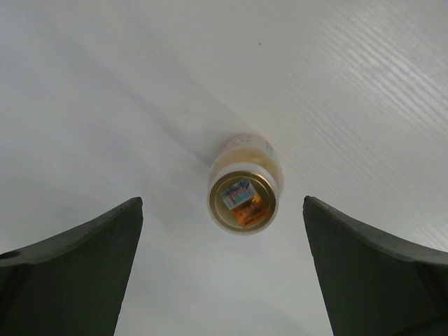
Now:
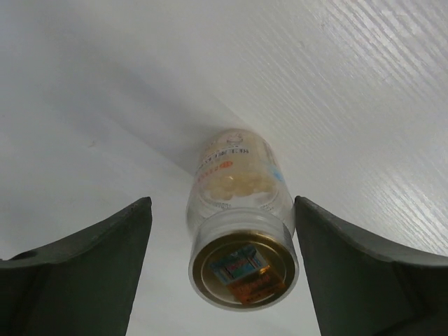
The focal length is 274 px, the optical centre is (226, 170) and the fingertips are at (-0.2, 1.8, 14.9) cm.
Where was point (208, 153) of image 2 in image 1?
[224, 147]
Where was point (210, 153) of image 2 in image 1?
[225, 147]
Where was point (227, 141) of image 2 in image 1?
[238, 137]
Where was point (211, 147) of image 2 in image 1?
[226, 144]
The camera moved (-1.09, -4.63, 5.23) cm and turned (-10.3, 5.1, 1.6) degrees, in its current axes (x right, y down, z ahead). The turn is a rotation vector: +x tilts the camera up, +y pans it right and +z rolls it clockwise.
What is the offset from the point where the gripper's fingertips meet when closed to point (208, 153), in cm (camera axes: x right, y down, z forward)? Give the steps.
Same point in image 1: (224, 147)
Lens distortion: small
With the camera's turn undone = (224, 147) rotated by (10.3, -5.1, -1.6) degrees = (198, 96)
Parallax in y = 96 - 153 = -57 px
Pixels from centre = 96 - 170 = -74 px
Depth = (focal length × move down - pixels from centre × move ahead) / parallax = (274 × (-4.63) - (-74) × 5.23) / (-57) = (-1268.62 - (-387.02)) / (-57) = -881.6 / (-57) = 15.5 cm
Right of the camera = (x - centre x) × depth / focal length = (208 - 226) × 15.5 / 274 = -1.0 cm
Down from the camera = (y - centre y) × depth / focal length = (153 - 170) × 15.5 / 274 = -1.0 cm
From the fingertips = (right, down, depth) - fingertips = (-1.0, -1.0, 15.5) - (-0.2, 1.8, 14.9) = (-0.8, -2.8, 0.6) cm
If I closed now, would that point be between the fingertips? no
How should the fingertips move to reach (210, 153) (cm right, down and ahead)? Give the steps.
Same point in image 1: (225, 147)
Lens distortion: small
With the camera's turn undone = (225, 147) rotated by (10.3, -5.1, -1.6) degrees = (199, 96)
Parallax in y = 96 - 153 = -57 px
Pixels from centre = 96 - 170 = -74 px
Depth = (focal length × move down - pixels from centre × move ahead) / parallax = (274 × (-4.63) - (-74) × 5.23) / (-57) = (-1268.62 - (-387.02)) / (-57) = -881.6 / (-57) = 15.5 cm
Right of the camera = (x - centre x) × depth / focal length = (210 - 226) × 15.5 / 274 = -0.9 cm
Down from the camera = (y - centre y) × depth / focal length = (153 - 170) × 15.5 / 274 = -1.0 cm
From the fingertips = (right, down, depth) - fingertips = (-0.9, -1.0, 15.5) - (-0.2, 1.8, 14.9) = (-0.7, -2.8, 0.6) cm
If I closed now, would that point be between the fingertips? no
